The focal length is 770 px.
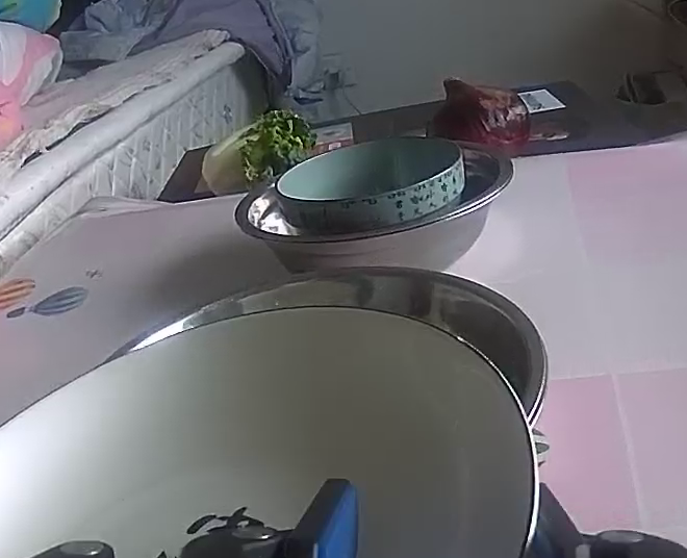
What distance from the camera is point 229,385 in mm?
211

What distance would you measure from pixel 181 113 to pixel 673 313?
1.13 meters

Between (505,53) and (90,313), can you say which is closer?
(90,313)

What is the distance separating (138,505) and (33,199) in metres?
0.73

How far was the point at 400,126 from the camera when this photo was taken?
96.2cm

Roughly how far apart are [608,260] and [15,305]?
412 millimetres

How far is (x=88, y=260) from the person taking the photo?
0.59 m

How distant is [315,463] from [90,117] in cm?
94.6

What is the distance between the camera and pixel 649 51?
6.045ft

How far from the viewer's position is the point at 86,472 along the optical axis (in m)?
0.20

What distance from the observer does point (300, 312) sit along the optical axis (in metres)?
0.21

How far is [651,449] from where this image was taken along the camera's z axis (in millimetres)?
276

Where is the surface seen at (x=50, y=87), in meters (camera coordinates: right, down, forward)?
(-0.546, -0.354, 1.345)

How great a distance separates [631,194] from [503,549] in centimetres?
42.4

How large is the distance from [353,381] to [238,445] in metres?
0.04

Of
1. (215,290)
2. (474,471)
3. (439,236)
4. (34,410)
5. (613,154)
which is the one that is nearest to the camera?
(474,471)

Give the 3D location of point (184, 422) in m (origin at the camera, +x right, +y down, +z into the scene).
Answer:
(-0.044, 0.039, 0.209)

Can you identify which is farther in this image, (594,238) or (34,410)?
(594,238)

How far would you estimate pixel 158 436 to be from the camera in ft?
0.68

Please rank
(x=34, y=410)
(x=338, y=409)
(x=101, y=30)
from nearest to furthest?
(x=338, y=409) → (x=34, y=410) → (x=101, y=30)

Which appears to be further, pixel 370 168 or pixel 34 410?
pixel 370 168

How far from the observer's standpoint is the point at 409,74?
1.97m

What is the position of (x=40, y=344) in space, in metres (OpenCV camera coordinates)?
(-0.195, 0.039, 0.473)
